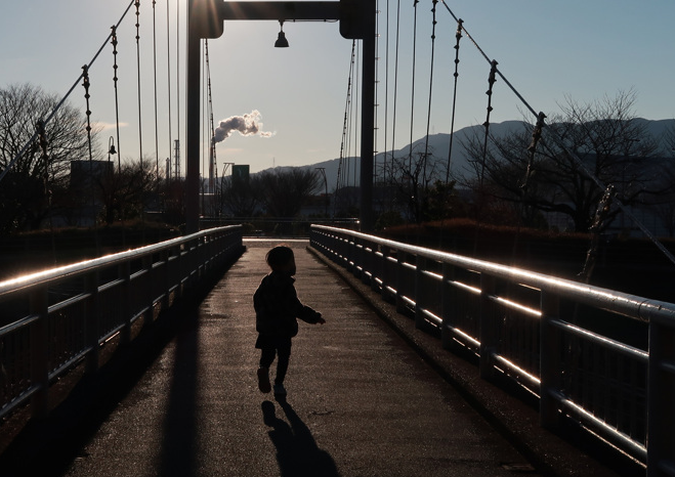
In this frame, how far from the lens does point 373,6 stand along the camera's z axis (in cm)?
2352

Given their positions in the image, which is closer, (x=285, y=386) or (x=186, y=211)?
(x=285, y=386)

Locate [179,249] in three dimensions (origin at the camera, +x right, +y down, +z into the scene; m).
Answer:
(-2.26, 0.16, 14.99)

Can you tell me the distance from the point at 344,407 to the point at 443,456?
1.52m

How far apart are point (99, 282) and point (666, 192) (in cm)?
4112

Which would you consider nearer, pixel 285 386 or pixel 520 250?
pixel 285 386

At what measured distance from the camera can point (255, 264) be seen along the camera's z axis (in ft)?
92.5

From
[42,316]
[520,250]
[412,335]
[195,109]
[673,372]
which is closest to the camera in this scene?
[673,372]

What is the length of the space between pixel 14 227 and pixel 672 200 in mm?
34718

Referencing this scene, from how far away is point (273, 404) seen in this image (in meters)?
7.21

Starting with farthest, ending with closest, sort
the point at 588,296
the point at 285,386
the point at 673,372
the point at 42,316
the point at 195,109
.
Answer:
the point at 195,109, the point at 285,386, the point at 42,316, the point at 588,296, the point at 673,372

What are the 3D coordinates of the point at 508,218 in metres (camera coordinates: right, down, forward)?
(8.17, -0.97, 50.93)

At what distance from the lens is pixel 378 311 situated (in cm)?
1340

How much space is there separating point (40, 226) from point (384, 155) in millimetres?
33924

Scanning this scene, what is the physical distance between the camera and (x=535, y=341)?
6.50 meters

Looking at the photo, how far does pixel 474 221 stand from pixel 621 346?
3066 cm

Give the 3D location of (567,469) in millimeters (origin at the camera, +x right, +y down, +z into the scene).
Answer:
(1073, 1078, 5023)

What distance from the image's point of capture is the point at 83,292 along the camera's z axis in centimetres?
765

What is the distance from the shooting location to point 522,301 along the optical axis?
758 centimetres

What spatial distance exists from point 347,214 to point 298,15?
3635 cm

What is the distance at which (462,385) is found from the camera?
24.9 feet

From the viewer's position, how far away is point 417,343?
391 inches

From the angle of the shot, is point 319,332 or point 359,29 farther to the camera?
point 359,29
